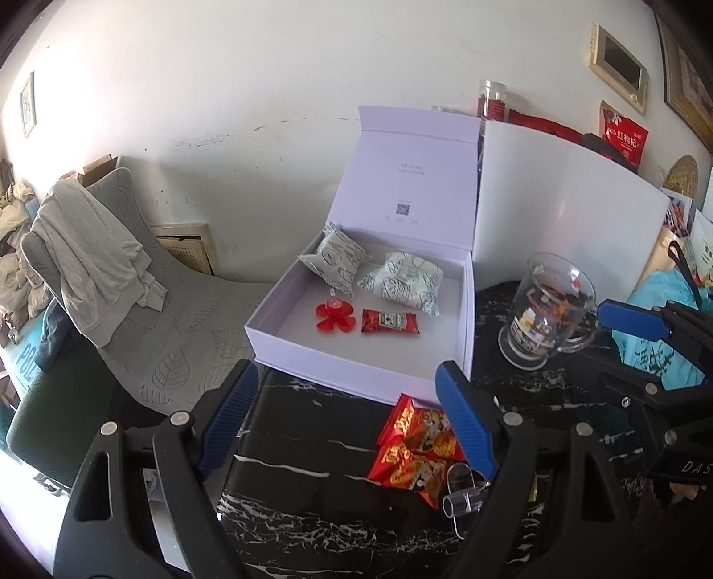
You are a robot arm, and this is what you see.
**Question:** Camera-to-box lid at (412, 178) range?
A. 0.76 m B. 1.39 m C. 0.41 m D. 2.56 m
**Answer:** C.

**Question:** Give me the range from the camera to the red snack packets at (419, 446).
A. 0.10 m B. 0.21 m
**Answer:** B.

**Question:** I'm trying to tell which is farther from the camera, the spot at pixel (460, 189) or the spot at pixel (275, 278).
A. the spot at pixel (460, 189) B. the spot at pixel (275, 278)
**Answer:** B.

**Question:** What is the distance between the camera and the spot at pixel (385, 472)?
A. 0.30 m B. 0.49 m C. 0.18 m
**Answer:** C.

